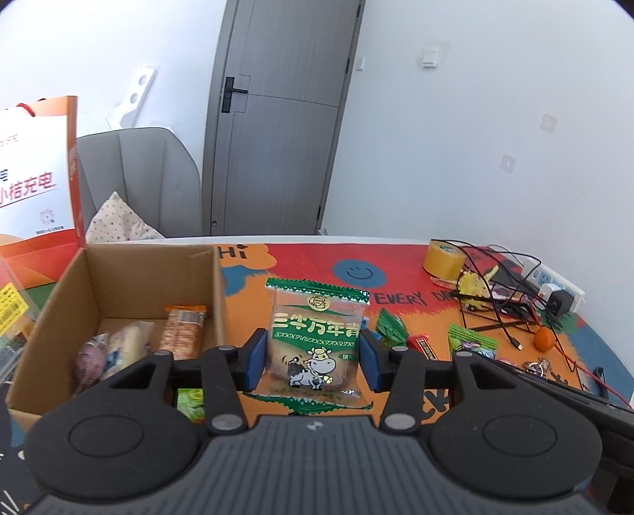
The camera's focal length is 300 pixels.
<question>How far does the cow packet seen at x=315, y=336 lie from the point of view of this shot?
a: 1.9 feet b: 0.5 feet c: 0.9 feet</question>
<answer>b</answer>
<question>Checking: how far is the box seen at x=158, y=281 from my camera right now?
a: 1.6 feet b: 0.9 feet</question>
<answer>b</answer>
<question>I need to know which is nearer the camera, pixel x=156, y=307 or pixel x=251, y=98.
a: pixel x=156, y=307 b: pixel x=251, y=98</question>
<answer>a</answer>
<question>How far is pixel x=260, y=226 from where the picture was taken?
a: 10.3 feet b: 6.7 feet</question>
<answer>b</answer>
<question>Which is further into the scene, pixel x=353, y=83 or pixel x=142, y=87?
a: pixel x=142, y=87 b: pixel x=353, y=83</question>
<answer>b</answer>
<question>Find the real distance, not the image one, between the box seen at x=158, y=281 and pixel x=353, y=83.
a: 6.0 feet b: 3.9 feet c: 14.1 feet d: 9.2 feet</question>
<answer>a</answer>
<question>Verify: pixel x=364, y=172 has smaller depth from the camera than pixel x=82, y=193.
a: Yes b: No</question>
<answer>b</answer>
